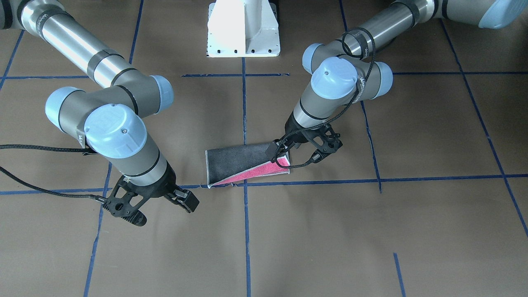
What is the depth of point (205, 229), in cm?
78.1
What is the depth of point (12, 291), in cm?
70.0
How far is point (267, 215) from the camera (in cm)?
80.5
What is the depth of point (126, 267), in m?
0.731
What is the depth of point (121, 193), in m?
0.810
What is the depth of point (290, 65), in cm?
102.0
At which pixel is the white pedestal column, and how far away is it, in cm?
(236, 28), 100.5 cm
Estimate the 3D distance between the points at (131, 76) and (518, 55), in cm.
136.7
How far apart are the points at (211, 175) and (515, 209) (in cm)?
90.6
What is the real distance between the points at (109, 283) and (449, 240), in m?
0.912
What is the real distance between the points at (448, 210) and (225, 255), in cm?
65.1
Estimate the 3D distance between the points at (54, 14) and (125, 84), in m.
0.250
